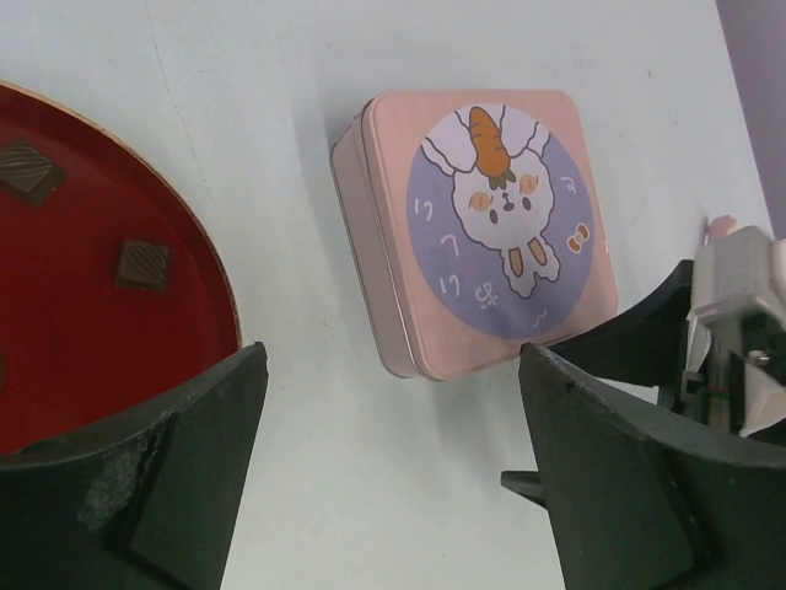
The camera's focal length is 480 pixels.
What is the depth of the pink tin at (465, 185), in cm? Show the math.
Real size ≈ 17.6 cm
Opposite edges: (443, 92), (506, 359)
Apparent size = √((506 − 443)² + (359 − 92)²) = 274 px
Depth = focal length × real size / apparent size = 480 × 17.6 / 274 = 30.8 cm
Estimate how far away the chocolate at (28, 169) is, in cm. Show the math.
Real size ≈ 2.5 cm
Opposite edges: (13, 193), (40, 153)
Apparent size = √((40 − 13)² + (193 − 153)²) = 48 px
Depth = focal length × real size / apparent size = 480 × 2.5 / 48 = 25.0 cm
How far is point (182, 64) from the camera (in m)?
0.300
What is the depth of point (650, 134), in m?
0.504
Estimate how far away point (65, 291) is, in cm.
25.5
